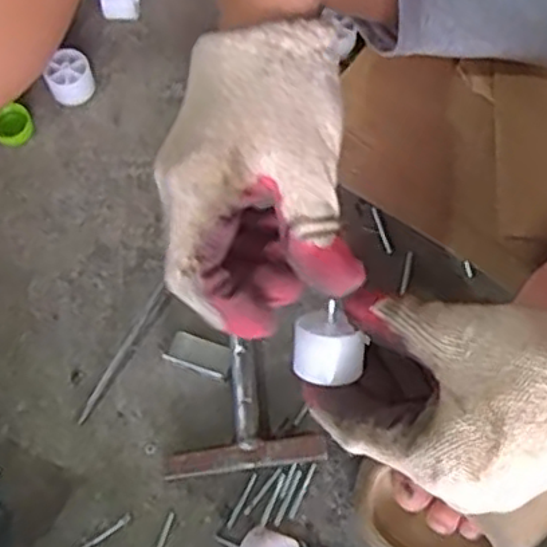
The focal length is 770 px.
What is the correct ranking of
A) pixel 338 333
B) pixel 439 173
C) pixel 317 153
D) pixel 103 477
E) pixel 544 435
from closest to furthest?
pixel 544 435 → pixel 317 153 → pixel 338 333 → pixel 103 477 → pixel 439 173

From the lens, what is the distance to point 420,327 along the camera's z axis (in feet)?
1.107

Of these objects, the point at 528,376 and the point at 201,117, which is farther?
the point at 201,117

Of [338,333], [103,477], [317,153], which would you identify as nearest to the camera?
[317,153]

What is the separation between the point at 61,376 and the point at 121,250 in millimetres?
100

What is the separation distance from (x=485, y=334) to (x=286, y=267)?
4.00 inches

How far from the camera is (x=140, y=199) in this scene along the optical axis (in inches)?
22.66

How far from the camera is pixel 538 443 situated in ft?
1.000

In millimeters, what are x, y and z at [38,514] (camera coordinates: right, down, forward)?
(-153, 157, 497)

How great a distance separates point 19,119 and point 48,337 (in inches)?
6.88

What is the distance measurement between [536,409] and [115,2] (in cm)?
47.0

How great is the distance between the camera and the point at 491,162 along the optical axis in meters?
0.575

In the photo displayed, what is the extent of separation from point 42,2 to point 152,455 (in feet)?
1.049

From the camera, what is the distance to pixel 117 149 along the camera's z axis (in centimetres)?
59.1

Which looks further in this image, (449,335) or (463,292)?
(463,292)

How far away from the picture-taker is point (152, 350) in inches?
21.04

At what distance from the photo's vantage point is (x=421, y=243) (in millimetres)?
557

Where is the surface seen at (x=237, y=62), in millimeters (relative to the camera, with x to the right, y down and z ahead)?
(-15, -90, 330)

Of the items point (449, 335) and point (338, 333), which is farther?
point (338, 333)

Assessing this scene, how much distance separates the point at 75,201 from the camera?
0.577 m

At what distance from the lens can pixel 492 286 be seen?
545 mm

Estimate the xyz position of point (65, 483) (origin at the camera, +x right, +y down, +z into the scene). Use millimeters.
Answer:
(-137, 139, 505)

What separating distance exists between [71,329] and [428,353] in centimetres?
29.2
